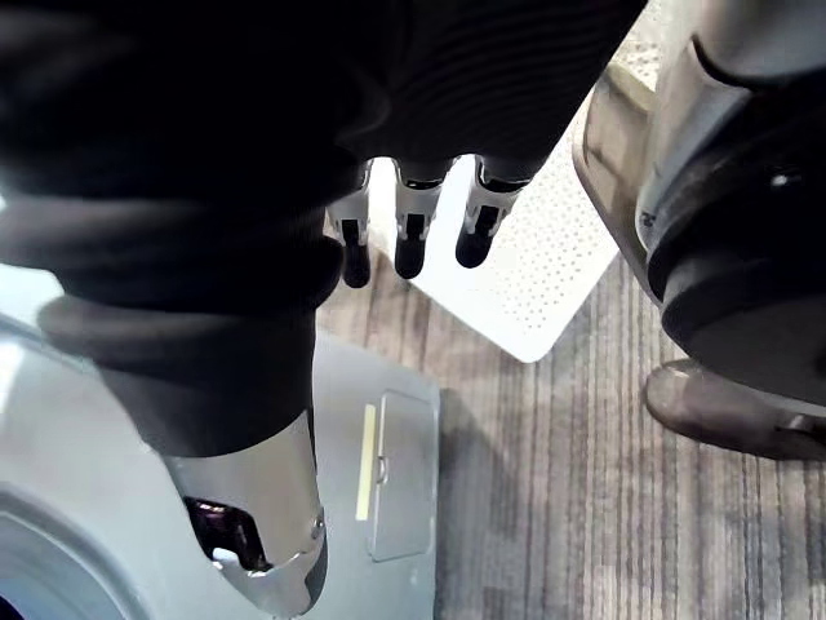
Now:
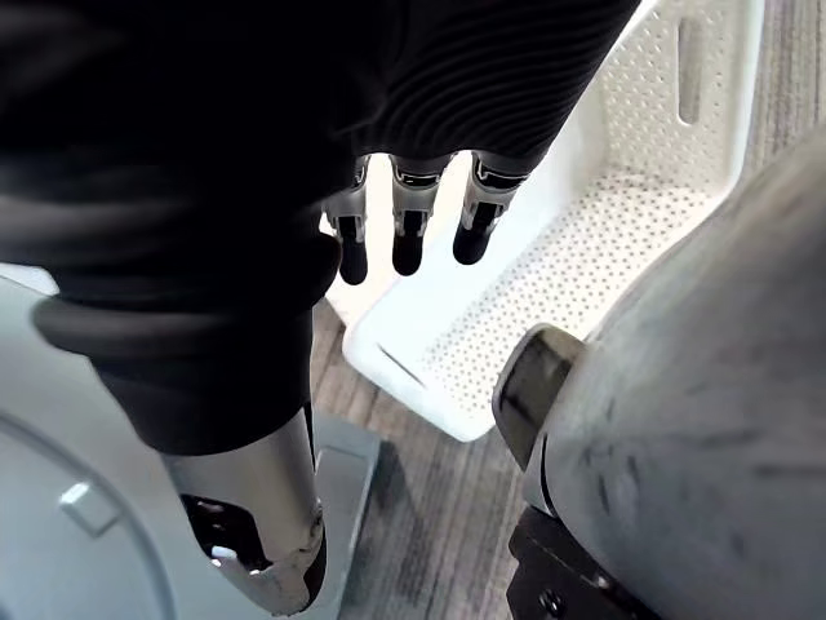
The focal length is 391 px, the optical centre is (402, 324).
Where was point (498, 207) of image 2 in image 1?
on the gripper
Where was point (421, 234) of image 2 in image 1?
on the gripper
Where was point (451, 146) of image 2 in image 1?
on the gripper
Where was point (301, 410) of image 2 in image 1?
on the gripper
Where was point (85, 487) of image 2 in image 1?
hidden
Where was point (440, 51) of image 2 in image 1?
on the gripper
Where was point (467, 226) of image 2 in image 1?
on the gripper
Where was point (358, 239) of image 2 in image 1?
on the gripper
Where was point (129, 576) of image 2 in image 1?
hidden
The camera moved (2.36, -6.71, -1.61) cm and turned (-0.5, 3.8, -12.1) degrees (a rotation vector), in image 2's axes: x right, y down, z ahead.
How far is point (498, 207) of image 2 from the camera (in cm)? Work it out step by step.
In image 1: it moves with the camera, so can't triangulate
Estimated depth ≈ 13.9 cm
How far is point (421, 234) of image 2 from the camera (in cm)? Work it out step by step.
In image 1: it moves with the camera, so can't triangulate
Estimated depth ≈ 15.5 cm
